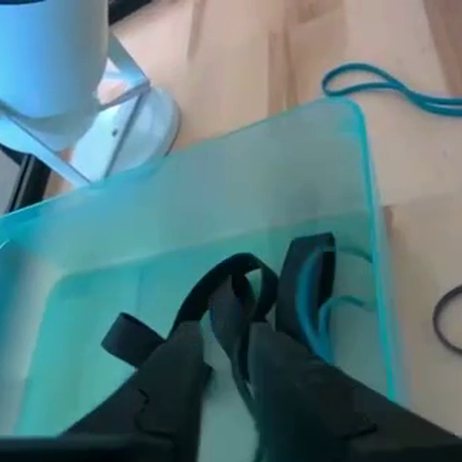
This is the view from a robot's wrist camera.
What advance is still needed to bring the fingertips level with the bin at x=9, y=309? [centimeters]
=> 19.7 centimeters from the fingertips.
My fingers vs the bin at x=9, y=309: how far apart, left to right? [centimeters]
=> Looks like 13.4 centimeters left.
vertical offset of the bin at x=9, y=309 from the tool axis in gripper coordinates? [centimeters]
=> Go 8.7 centimeters down.
